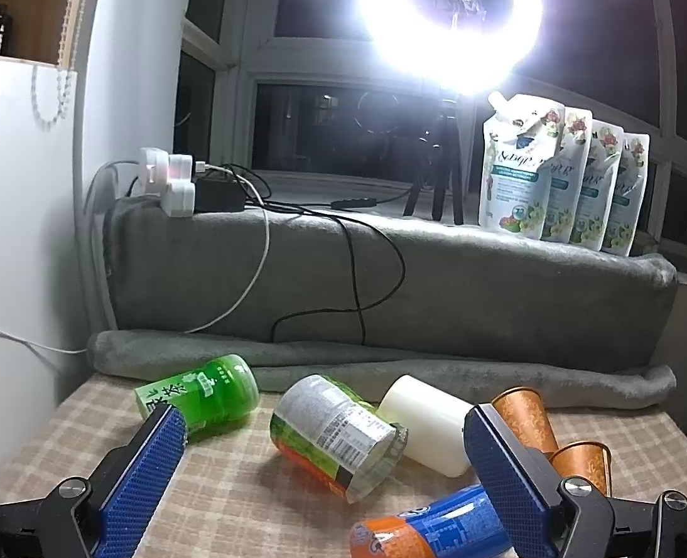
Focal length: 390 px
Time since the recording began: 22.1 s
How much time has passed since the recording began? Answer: 22.1 s
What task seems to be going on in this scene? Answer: picking up or sorting containers
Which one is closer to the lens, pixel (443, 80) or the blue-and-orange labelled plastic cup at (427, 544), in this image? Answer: blue-and-orange labelled plastic cup at (427, 544)
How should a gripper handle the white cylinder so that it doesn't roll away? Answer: grip it firmly across its sides
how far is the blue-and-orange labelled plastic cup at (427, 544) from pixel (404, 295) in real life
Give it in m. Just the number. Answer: 0.29
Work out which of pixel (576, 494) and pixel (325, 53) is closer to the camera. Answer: pixel (576, 494)
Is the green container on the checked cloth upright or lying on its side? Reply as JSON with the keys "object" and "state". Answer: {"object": "green container", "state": "lying on its side"}
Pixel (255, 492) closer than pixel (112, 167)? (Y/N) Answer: Y
